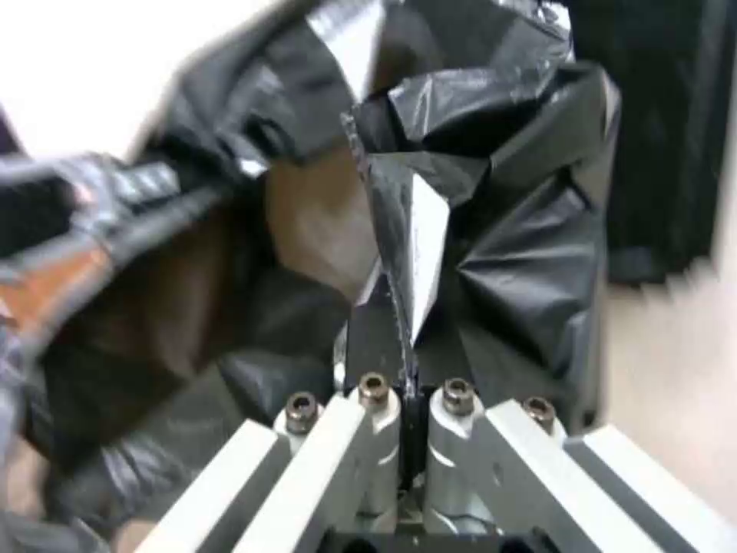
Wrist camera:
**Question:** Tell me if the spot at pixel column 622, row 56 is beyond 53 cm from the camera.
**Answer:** No.

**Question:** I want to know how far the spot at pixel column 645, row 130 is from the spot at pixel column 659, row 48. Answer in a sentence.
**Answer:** distance from the spot at pixel column 645, row 130 to the spot at pixel column 659, row 48 is roughly 5.2 cm

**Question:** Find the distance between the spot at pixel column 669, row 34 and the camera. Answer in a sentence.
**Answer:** From the viewpoint of this photo, the spot at pixel column 669, row 34 is 29.8 cm away.

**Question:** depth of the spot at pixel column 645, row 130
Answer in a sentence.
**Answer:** Along the camera's viewing axis, the spot at pixel column 645, row 130 is 33.3 cm out.

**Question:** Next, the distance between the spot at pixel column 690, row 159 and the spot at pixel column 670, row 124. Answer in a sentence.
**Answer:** Going straight from the spot at pixel column 690, row 159 to the spot at pixel column 670, row 124 covers 3.0 cm.

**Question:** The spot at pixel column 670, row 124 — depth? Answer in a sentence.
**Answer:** Seen from the camera, the spot at pixel column 670, row 124 lies at a depth of 32.2 cm.

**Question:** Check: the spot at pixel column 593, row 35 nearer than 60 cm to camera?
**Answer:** Yes.

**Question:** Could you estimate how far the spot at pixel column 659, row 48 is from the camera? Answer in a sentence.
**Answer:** From where the picture was taken, the spot at pixel column 659, row 48 is about 30.5 cm away.

